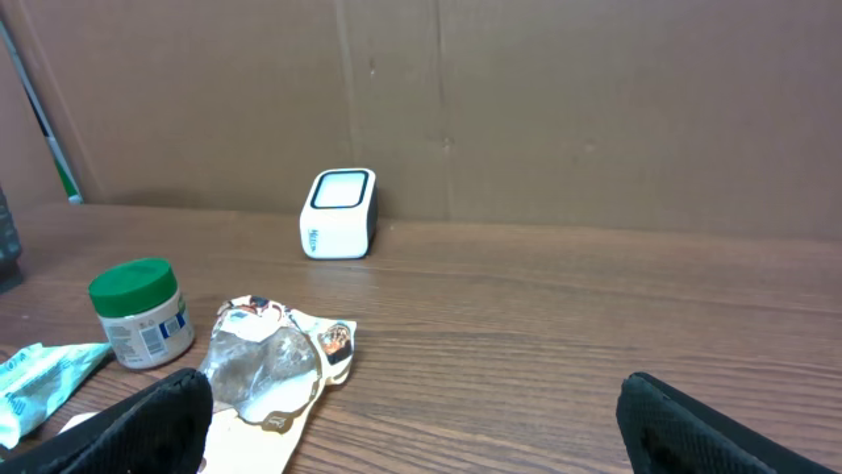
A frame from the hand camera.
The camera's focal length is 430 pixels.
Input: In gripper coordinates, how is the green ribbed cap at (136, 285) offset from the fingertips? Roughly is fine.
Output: Left 25 centimetres; down 12 centimetres; forward 24 centimetres
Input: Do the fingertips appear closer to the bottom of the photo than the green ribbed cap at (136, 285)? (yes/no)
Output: Yes
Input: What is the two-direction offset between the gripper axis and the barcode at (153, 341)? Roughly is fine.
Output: Left 24 centimetres; down 17 centimetres
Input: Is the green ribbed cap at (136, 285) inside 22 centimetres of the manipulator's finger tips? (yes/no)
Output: No
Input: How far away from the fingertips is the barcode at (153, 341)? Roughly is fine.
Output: About 37 centimetres
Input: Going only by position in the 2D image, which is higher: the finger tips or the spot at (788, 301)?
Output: The spot at (788, 301)
